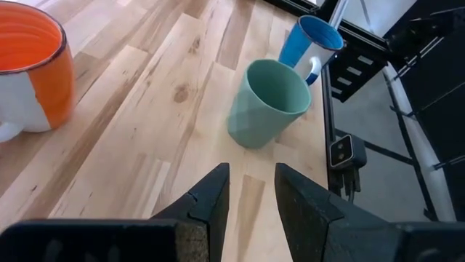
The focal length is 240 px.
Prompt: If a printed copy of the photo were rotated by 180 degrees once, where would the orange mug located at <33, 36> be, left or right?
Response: Right.

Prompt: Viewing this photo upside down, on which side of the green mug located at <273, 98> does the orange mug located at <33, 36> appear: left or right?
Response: Right.

